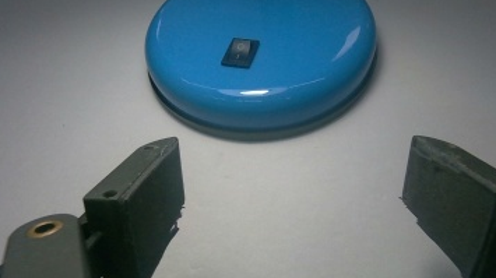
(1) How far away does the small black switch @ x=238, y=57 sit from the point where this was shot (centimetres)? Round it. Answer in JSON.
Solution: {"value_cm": 16}
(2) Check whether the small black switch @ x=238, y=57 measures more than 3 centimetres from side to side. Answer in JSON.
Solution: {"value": false}
